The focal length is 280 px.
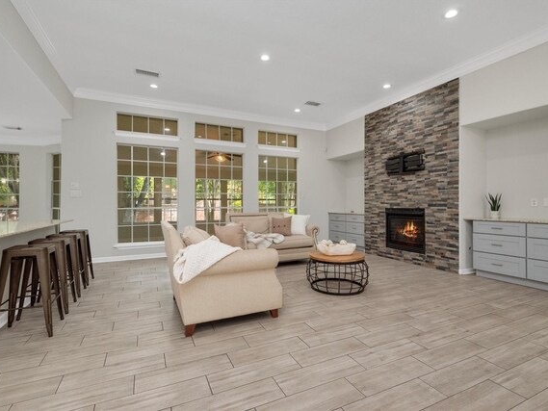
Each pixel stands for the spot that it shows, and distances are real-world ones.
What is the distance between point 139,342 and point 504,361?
2.75m

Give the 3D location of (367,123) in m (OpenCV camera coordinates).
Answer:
(2.07, -1.81, 6.23)

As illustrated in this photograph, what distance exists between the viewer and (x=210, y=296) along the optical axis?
2513 mm

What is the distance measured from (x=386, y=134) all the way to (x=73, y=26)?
5.24 m

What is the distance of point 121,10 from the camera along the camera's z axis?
10.4ft

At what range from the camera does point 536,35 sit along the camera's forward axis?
3.44 metres

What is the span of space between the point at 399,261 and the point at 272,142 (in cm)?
401

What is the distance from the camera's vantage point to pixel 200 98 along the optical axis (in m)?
5.74

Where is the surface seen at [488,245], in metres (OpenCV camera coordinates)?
(3.18, 0.60, 4.13)

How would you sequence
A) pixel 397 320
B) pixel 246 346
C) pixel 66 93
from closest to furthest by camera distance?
pixel 246 346
pixel 397 320
pixel 66 93

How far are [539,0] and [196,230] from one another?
14.4 feet

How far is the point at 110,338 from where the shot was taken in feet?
7.95

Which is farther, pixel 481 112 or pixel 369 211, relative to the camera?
pixel 369 211

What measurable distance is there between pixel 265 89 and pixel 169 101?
2.06 meters

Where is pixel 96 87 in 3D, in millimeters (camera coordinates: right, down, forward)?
(-3173, -2124, 5173)

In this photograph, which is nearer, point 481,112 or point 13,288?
point 13,288

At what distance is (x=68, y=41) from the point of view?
3754mm

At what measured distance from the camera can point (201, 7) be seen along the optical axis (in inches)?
122

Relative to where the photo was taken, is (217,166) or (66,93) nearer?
(66,93)

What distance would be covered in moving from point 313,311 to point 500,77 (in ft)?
13.4

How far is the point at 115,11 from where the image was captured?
125 inches

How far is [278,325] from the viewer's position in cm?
261

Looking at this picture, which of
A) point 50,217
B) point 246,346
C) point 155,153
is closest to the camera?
point 246,346
